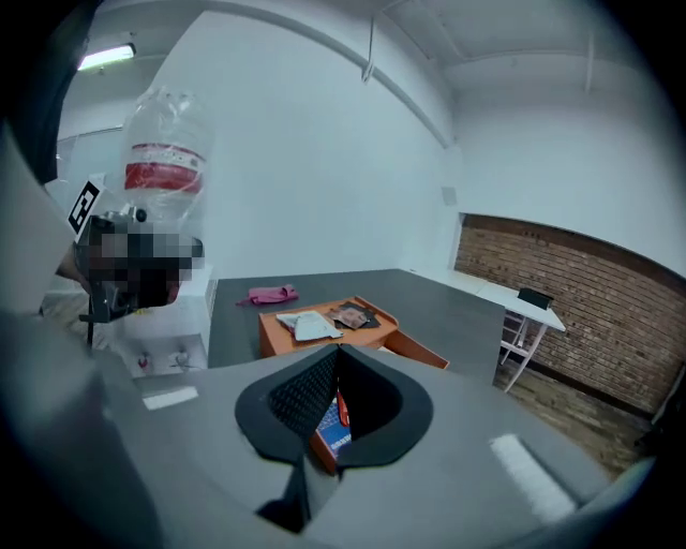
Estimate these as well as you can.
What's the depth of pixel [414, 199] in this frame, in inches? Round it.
45 inches.

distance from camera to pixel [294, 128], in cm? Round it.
56 centimeters.

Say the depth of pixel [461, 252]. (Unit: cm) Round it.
154 centimeters.

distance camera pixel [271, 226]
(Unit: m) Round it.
0.64 meters.

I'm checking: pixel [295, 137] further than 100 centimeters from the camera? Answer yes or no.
No.

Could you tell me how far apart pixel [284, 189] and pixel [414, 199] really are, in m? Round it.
0.98 meters.

